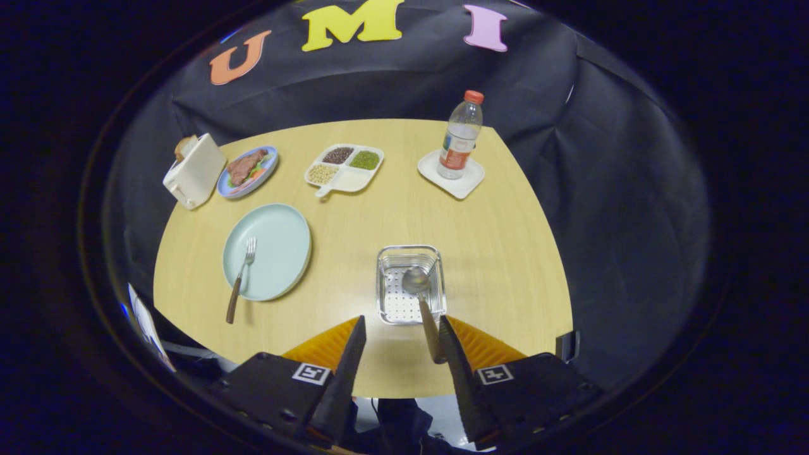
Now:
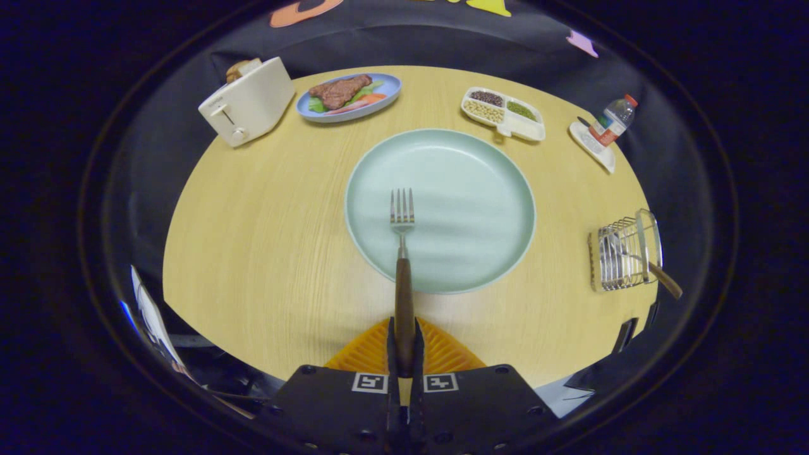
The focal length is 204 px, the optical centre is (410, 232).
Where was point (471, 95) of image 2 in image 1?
[325, 156]
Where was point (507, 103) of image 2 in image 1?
[354, 156]
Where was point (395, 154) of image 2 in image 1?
[251, 224]
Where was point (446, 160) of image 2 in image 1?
[276, 224]
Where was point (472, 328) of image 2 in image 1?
[276, 329]
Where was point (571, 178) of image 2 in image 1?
[386, 218]
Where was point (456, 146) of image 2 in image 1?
[283, 213]
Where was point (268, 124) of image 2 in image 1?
[204, 196]
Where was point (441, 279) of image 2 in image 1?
[259, 297]
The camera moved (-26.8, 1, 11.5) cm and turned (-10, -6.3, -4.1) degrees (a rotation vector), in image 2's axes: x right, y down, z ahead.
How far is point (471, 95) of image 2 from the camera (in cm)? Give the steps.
Match in image 1: (325, 156)
Lens distortion: too large to triangulate
Estimated depth ≈ 30.7 cm
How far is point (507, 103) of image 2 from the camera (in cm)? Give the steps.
Match in image 1: (354, 156)
Lens distortion: too large to triangulate
Estimated depth ≈ 30.1 cm
